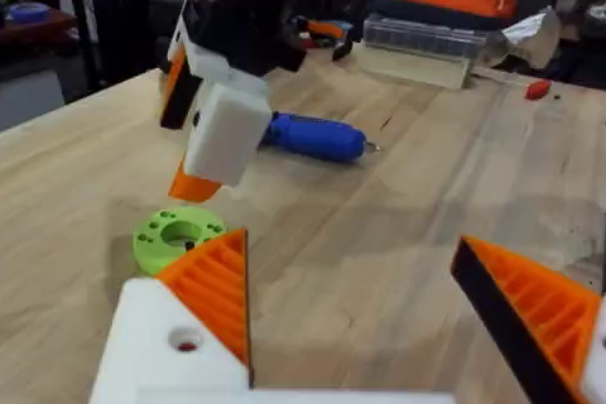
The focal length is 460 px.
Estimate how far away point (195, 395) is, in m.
0.116
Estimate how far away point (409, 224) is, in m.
0.477
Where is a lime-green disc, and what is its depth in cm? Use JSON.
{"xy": [179, 225], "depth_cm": 44.2}
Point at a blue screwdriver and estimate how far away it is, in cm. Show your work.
Position in the image: (320, 138)
Edges: (318, 158), (324, 120)
Size in the image = √((324 - 318)² + (158 - 120)²) = 38 px
Physical size ≈ 4.7 cm
Distance from the camera = focal length × physical size / size in the image = 460 × 4.7 / 38 = 56.9 cm
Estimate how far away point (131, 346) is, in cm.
14.1
